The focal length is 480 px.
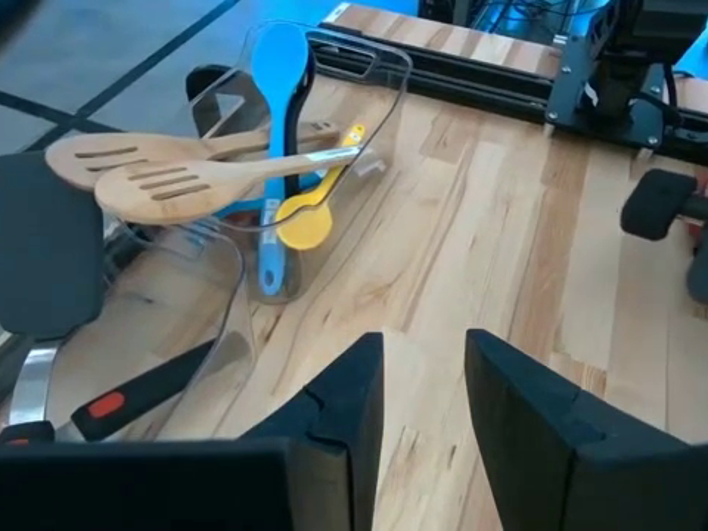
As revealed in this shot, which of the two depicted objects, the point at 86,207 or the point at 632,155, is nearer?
the point at 86,207

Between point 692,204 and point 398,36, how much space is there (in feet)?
1.523

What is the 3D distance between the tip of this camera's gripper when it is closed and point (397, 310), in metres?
0.286

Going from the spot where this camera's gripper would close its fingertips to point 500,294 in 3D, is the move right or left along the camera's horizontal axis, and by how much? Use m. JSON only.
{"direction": "right", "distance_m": 0.108}

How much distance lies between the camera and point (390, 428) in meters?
0.332

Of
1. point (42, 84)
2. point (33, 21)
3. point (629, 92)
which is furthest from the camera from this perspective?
point (33, 21)

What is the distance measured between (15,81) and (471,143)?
2375mm

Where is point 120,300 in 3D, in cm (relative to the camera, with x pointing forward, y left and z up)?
(40.6, 19.2, -2.9)

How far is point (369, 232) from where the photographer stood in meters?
0.447

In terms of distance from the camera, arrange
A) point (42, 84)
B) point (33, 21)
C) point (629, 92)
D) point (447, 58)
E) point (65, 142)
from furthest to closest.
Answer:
point (33, 21) → point (42, 84) → point (447, 58) → point (629, 92) → point (65, 142)

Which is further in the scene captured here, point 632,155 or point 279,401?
point 632,155

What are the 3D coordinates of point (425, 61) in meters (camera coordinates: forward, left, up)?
(0.607, -0.092, 0.261)

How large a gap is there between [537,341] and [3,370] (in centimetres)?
39.6

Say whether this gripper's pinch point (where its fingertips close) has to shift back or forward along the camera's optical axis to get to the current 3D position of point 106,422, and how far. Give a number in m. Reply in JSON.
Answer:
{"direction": "forward", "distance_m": 0.185}

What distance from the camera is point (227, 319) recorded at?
14.97 inches

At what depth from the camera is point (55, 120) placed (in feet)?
6.498

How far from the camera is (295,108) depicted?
449mm

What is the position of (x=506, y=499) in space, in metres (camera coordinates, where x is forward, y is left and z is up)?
(0.080, -0.026, -0.040)

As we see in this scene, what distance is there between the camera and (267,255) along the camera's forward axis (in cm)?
38.9

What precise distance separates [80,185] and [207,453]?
0.309 metres

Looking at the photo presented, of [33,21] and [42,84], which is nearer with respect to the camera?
[42,84]

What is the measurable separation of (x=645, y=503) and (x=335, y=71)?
62.7 centimetres

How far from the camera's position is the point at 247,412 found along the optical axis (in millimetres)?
343

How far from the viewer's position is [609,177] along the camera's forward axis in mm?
489

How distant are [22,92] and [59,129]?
1.171ft

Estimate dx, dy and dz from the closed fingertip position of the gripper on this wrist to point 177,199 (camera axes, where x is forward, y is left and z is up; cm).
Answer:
(19.7, 12.7, 6.1)

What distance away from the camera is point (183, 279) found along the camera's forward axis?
0.417 metres
